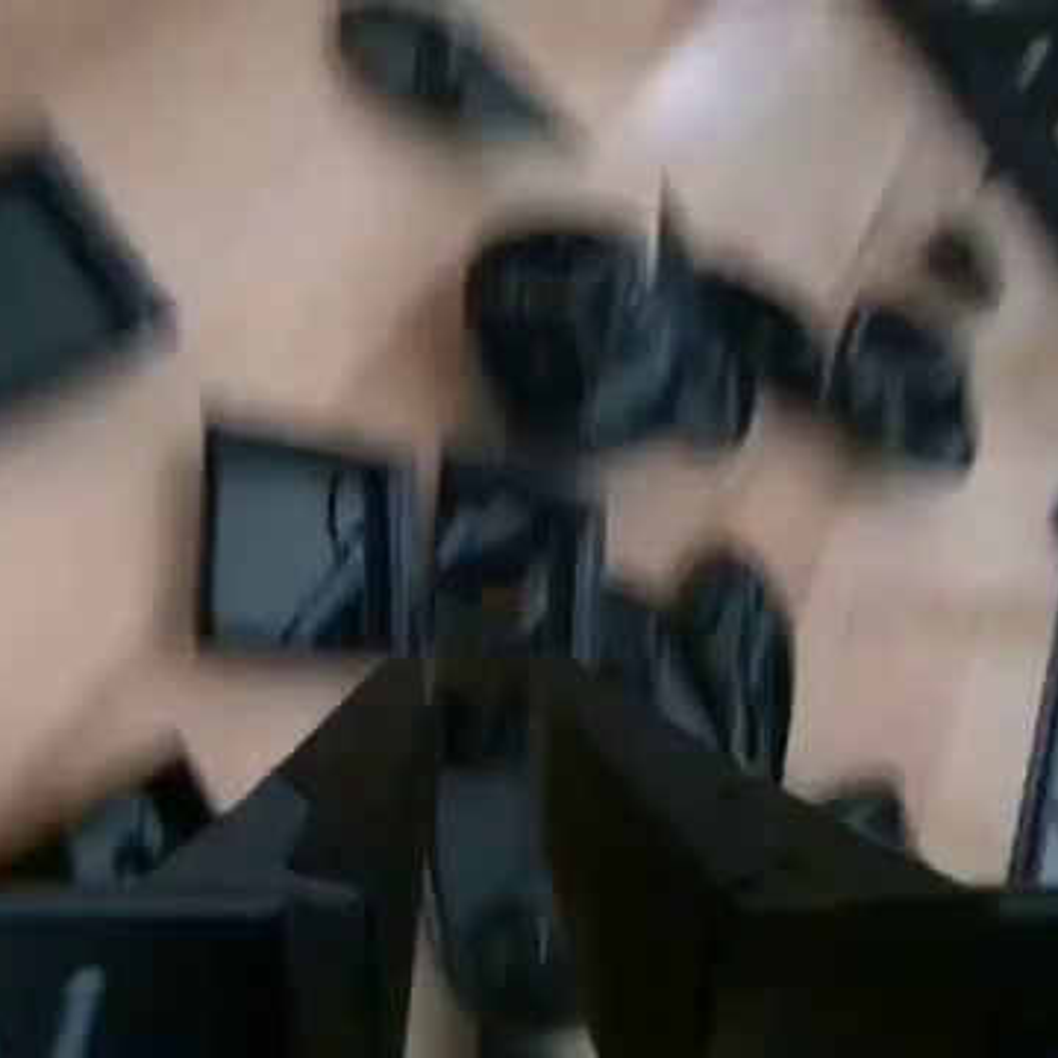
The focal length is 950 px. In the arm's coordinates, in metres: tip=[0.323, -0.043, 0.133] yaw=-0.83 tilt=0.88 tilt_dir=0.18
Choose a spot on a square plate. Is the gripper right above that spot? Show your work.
Square plate: at (13, 295)
Where the gripper would land: (123, 799)
Error right in the picture ≈ -0.042 m
Error up in the picture ≈ 0.114 m
Picture right, in the arm's axes = (cos(yaw), sin(yaw)) = (cos(-0.83), sin(-0.83)) = (0.675, -0.738)
Picture up, in the arm's axes = (-sin(yaw), cos(yaw)) = (0.738, 0.675)
Move = error right × picture right + error up × picture up = -0.042 × (0.675, -0.738) + 0.114 × (0.738, 0.675) = (0.056, 0.108) m
New position = tip + move = (0.323, -0.043) + (0.056, 0.108) = (0.379, 0.065) m
Length of the move = √(0.056² + 0.108²) = 0.122 m
Lined up (within 0.02 m)? 0.122 ≥ 0.02, so no
